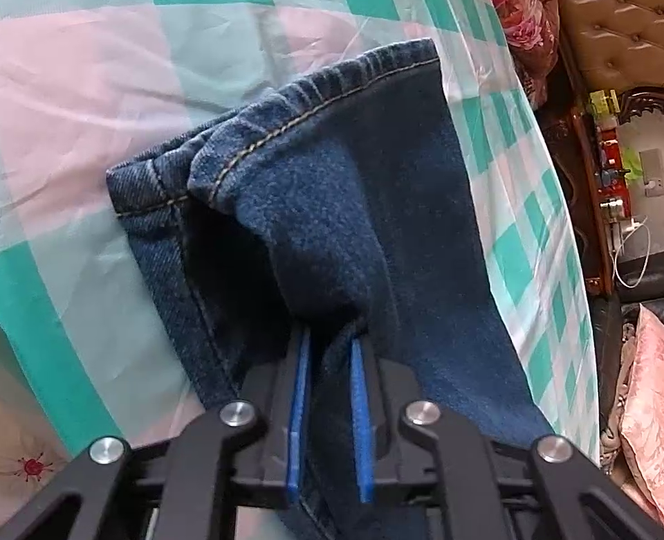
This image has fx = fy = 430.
Question: Which is closer to where the photo was taken from, the spot at (265,271) or the spot at (50,448)?
Answer: The spot at (50,448).

Question: Does the spot at (161,325) appear closer to the camera than the spot at (543,93) in this picture? (Y/N)
Answer: Y.

Question: Camera distance of the spot at (209,37)? A rough figure will do.
Answer: Around 0.12 metres.

Question: What's the camera depth reading for the spot at (501,215)? A rough figure will do.
Answer: Around 0.34 metres.

Question: What is the depth value of the spot at (559,171)? A rough figure will do.
Answer: Around 1.03 metres.

